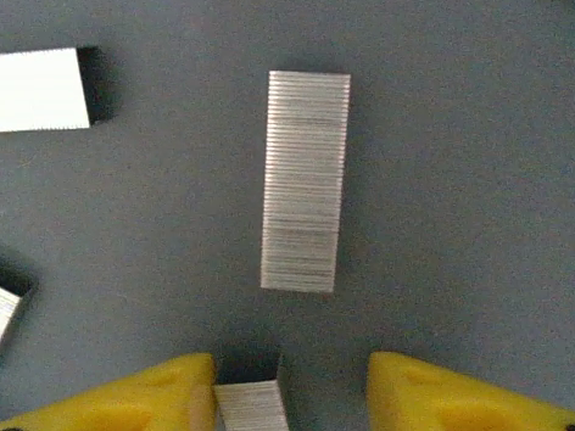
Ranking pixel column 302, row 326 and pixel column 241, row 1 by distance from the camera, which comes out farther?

Comparing pixel column 241, row 1 and pixel column 302, row 326, the more distant object is pixel column 302, row 326.

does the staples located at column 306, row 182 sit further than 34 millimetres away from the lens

Yes

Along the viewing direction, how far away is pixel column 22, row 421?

The depth of pixel column 22, row 421 is 66 millimetres.

